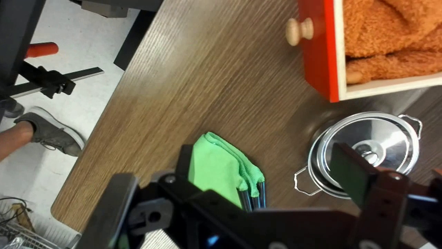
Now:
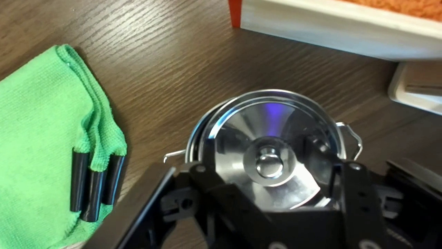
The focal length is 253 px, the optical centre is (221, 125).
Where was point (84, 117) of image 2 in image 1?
[236, 169]
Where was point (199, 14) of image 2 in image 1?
[282, 81]
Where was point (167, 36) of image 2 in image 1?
[265, 102]
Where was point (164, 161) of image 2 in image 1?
[289, 174]
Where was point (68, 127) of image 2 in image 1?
[225, 177]
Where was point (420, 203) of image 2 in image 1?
on the gripper
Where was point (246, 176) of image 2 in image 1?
hidden
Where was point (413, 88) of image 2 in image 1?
out of view
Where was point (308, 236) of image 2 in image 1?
on the gripper
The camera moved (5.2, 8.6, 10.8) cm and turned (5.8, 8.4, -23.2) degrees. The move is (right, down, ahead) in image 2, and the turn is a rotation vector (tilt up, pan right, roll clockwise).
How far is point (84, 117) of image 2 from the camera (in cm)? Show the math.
Match in image 1: (236, 169)
Lens distortion: small
Without the rotation = (236, 169) rotated by (-5.8, -8.4, 23.2) degrees = (175, 191)
Disparity in x = 175 - 84 = 91 px
Pixels from centre = 175 - 221 = -46 px
Depth = (focal length * move right - pixels from centre * move ahead) / disparity = (253 * 5.2 - (-46) * 10.8) / 91 = (1315.6 - (-496.8)) / 91 = 1812.4 / 91 = 19.9 cm
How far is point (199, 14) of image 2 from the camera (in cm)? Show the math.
Match in image 1: (282, 81)
Lens distortion: small
Without the rotation = (282, 81) rotated by (-5.8, -8.4, 23.2) degrees = (251, 126)
Disparity in y = 126 - 14 = 112 px
Pixels from centre = 126 - 125 = 1 px
Depth = (focal length * move down - pixels from centre * move ahead) / disparity = (253 * 8.6 - 1 * 10.8) / 112 = (2175.8 - 10.8) / 112 = 2165 / 112 = 19.3 cm
